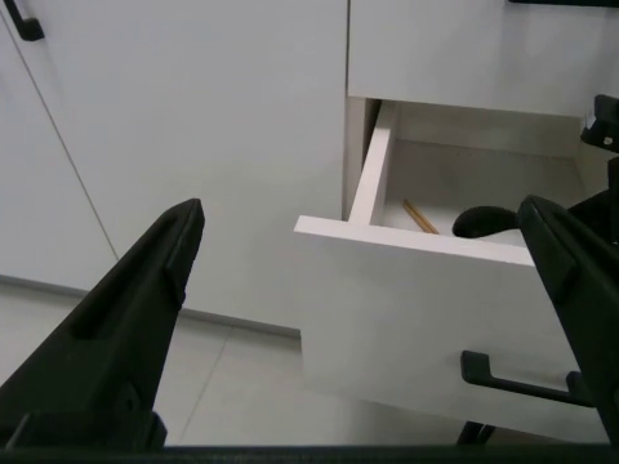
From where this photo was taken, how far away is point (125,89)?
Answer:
About 499 mm from the camera.
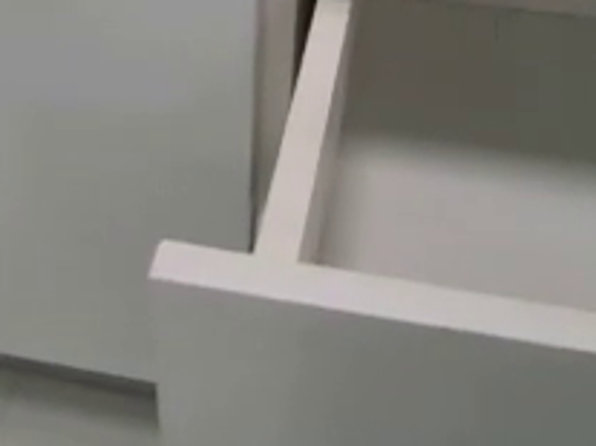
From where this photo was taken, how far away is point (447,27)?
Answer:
About 687 mm from the camera.
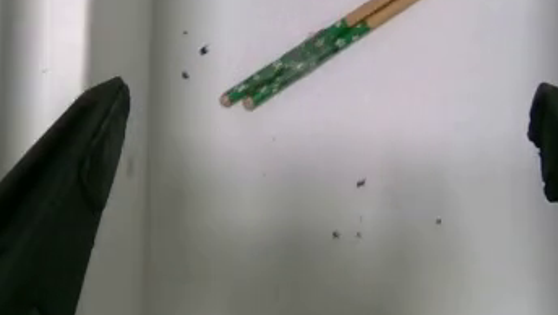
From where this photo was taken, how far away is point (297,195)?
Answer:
About 254 mm from the camera.
